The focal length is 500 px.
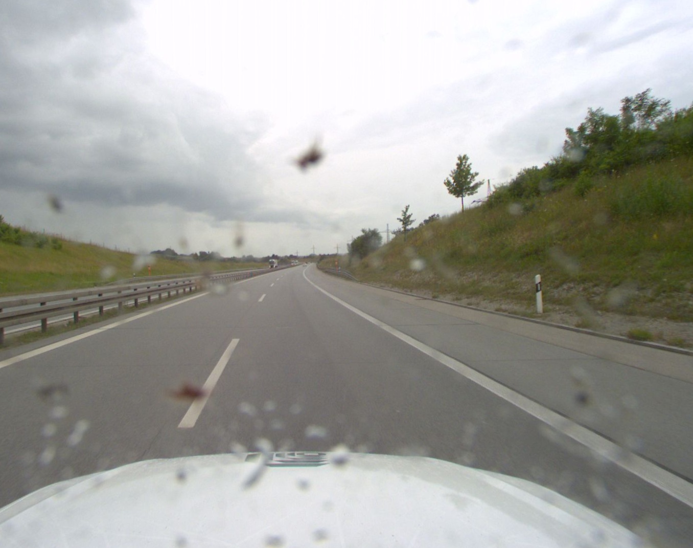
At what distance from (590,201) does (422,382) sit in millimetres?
21782

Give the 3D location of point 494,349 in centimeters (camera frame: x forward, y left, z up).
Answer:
(938, -256, -133)

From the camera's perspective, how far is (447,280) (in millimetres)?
27366

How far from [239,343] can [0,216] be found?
60324 millimetres

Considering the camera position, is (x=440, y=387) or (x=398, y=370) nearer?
(x=440, y=387)

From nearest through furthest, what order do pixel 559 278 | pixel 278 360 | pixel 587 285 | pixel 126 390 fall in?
pixel 126 390
pixel 278 360
pixel 587 285
pixel 559 278

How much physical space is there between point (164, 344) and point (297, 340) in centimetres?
273

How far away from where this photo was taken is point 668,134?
25.2 metres

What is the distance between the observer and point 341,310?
17.1 metres

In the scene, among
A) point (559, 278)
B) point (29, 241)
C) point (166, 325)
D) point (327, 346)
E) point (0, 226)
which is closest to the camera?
point (327, 346)

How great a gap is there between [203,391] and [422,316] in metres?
10.2

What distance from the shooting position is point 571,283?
54.8ft

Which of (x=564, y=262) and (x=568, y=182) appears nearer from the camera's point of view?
(x=564, y=262)

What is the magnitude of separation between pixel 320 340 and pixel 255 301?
12.4m

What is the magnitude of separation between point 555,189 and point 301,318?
82.3 feet

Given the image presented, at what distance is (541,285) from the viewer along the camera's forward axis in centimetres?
1798

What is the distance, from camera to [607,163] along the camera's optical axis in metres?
27.7

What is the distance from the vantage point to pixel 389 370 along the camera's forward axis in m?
7.38

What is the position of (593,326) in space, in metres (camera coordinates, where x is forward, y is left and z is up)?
(11.97, -5.35, -1.13)

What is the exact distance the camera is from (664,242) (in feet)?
50.1

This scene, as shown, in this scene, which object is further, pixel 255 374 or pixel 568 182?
pixel 568 182

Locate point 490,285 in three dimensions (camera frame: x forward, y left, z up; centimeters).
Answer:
(2183, -581, -45)

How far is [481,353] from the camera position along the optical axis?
880 cm
